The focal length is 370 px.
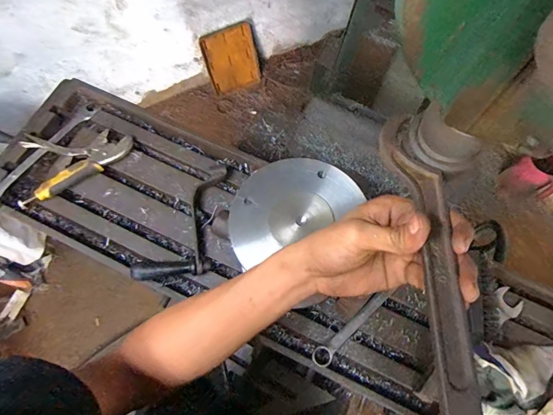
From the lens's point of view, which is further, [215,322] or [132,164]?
[132,164]

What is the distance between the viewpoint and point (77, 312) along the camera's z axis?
1.462 m

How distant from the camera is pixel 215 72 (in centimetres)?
172.2

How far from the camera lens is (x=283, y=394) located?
653 mm

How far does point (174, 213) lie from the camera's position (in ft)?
1.951

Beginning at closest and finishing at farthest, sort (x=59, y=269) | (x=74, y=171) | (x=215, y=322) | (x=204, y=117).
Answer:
(x=215, y=322)
(x=74, y=171)
(x=59, y=269)
(x=204, y=117)

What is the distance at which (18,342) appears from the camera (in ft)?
4.522

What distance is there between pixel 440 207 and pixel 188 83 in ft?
5.432

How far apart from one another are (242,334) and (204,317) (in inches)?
1.55

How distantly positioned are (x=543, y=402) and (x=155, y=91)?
1.697 m

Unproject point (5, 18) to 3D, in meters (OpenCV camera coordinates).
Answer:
(-0.804, -0.559, 1.103)

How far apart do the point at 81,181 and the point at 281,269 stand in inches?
17.76

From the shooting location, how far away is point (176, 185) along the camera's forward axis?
62.0cm

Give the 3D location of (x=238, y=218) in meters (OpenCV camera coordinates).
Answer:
(-0.044, 0.013, 0.427)

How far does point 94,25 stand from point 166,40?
0.281m

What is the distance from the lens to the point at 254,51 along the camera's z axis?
5.555 ft

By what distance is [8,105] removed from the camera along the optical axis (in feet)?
4.587

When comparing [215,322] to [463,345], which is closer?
[463,345]

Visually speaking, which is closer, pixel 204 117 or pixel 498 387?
pixel 498 387

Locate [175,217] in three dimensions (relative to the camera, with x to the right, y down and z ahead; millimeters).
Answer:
(-162, 17, 592)

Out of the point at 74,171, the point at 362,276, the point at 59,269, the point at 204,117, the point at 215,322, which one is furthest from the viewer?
the point at 204,117

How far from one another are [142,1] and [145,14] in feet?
0.177

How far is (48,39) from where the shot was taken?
4.101 ft
